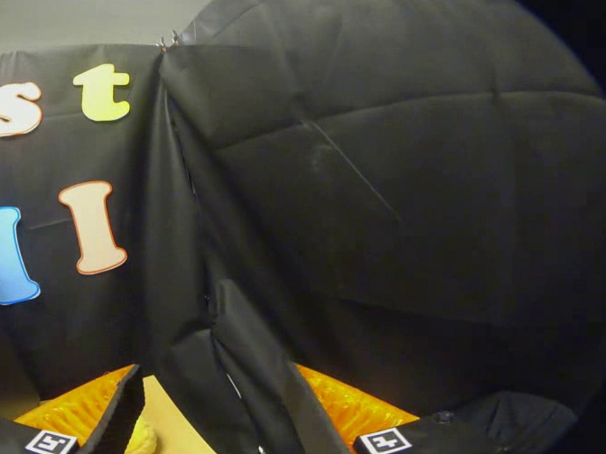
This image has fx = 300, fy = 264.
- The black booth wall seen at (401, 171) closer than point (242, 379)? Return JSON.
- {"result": true}
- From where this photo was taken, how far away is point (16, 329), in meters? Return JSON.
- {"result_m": 0.416}
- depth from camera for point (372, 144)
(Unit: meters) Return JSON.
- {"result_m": 0.411}
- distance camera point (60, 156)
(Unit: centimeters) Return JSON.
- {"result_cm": 57.5}
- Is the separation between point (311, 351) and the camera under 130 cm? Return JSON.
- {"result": true}
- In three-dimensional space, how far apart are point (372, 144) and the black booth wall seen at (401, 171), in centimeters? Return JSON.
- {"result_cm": 6.0}
